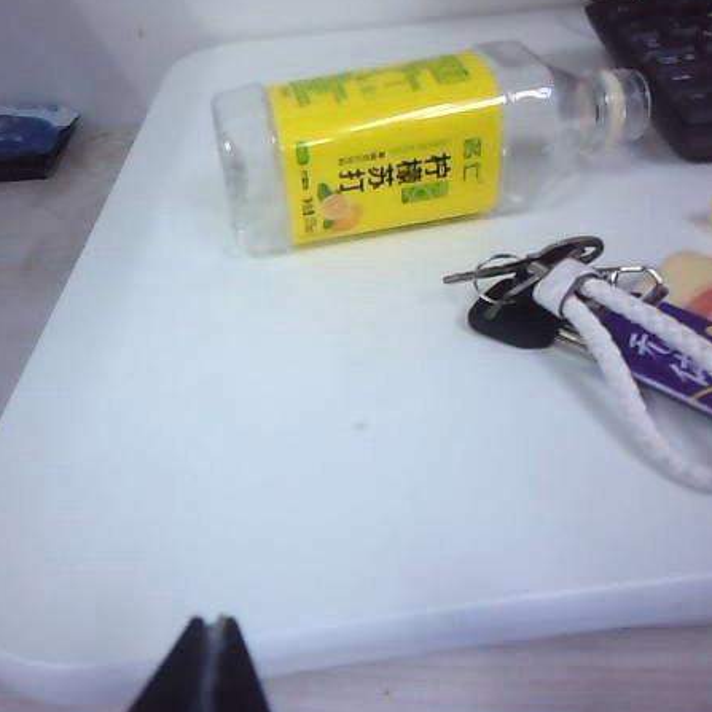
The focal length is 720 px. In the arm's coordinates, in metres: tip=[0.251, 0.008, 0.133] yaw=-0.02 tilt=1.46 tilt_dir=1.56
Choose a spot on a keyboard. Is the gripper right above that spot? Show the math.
Keyboard: at (708, 43)
Spot straight below the gripper: below the image
Offset right in the image ≈ 0.206 m
Offset up in the image ≈ 0.315 m
Image right, in the arm's axes = (cos(yaw), sin(yaw)) = (cos(-0.02), sin(-0.02)) = (1.000, -0.020)
Image up, in the arm's axes = (-sin(yaw), cos(yaw)) = (0.020, 1.000)
Move = offset right × image right + offset up × image up = 0.206 × (1.000, -0.020) + 0.315 × (0.020, 1.000) = (0.212, 0.311) m
Target = tip + move = (0.251, 0.008) + (0.212, 0.311) = (0.463, 0.319) m
Distance to move = √(0.212² + 0.311²) = 0.376 m
Lined up (within 0.02 m)? 0.376 ≥ 0.02, so no
